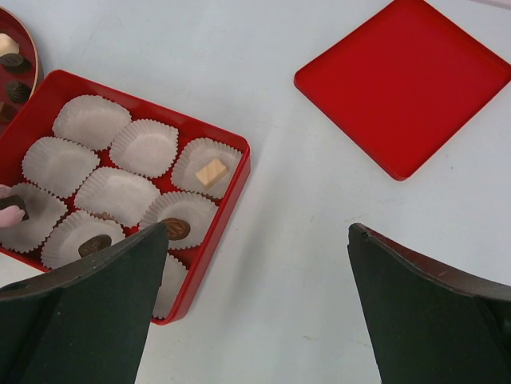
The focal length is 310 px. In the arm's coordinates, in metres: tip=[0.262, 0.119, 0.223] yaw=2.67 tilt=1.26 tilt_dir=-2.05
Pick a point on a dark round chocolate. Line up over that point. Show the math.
Dark round chocolate: at (178, 228)
Going straight down, the gripper lands at: (259, 278)
Error right in the image ≈ -0.088 m
Error up in the image ≈ 0.051 m
Image right, in the arm's axes = (cos(yaw), sin(yaw)) = (cos(2.67), sin(2.67)) = (-0.891, 0.454)
Image up, in the arm's axes = (-sin(yaw), cos(yaw)) = (-0.454, -0.891)
Move = error right × image right + error up × image up = -0.088 × (-0.891, 0.454) + 0.051 × (-0.454, -0.891) = (0.055, -0.085) m
New position = tip + move = (0.262, 0.119) + (0.055, -0.085) = (0.317, 0.034) m
Length of the move = √(0.055² + (-0.085)²) = 0.101 m
Lined up already (within 0.02 m)? 0.101 ≥ 0.02, so no
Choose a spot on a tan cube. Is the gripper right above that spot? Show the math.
Tan cube: at (215, 170)
Going straight down, the gripper lands at: (259, 278)
Error right in the image ≈ -0.050 m
Error up in the image ≈ 0.119 m
Image right, in the arm's axes = (cos(yaw), sin(yaw)) = (cos(2.67), sin(2.67)) = (-0.891, 0.454)
Image up, in the arm's axes = (-sin(yaw), cos(yaw)) = (-0.454, -0.891)
Move = error right × image right + error up × image up = -0.050 × (-0.891, 0.454) + 0.119 × (-0.454, -0.891) = (-0.009, -0.129) m
New position = tip + move = (0.262, 0.119) + (-0.009, -0.129) = (0.253, -0.010) m
Length of the move = √((-0.009)² + (-0.129)²) = 0.129 m
Lined up (within 0.02 m)? 0.129 ≥ 0.02, so no
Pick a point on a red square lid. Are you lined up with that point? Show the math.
Red square lid: at (402, 83)
Going straight down, the gripper lands at: (259, 278)
Error right in the image ≈ 0.197 m
Error up in the image ≈ 0.253 m
Image right, in the arm's axes = (cos(yaw), sin(yaw)) = (cos(2.67), sin(2.67)) = (-0.891, 0.454)
Image up, in the arm's axes = (-sin(yaw), cos(yaw)) = (-0.454, -0.891)
Move = error right × image right + error up × image up = 0.197 × (-0.891, 0.454) + 0.253 × (-0.454, -0.891) = (-0.290, -0.136) m
New position = tip + move = (0.262, 0.119) + (-0.290, -0.136) = (-0.028, -0.017) m
Length of the move = √((-0.290)² + (-0.136)²) = 0.320 m
Lined up (within 0.02 m)? 0.320 ≥ 0.02, so no
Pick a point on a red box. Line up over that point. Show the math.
Red box: at (33, 123)
Going straight down, the gripper lands at: (259, 278)
Error right in the image ≈ -0.258 m
Error up in the image ≈ 0.166 m
Image right, in the arm's axes = (cos(yaw), sin(yaw)) = (cos(2.67), sin(2.67)) = (-0.891, 0.454)
Image up, in the arm's axes = (-sin(yaw), cos(yaw)) = (-0.454, -0.891)
Move = error right × image right + error up × image up = -0.258 × (-0.891, 0.454) + 0.166 × (-0.454, -0.891) = (0.155, -0.265) m
New position = tip + move = (0.262, 0.119) + (0.155, -0.265) = (0.417, -0.146) m
Length of the move = √(0.155² + (-0.265)²) = 0.307 m
Lined up already (within 0.02 m)? 0.307 ≥ 0.02, so no
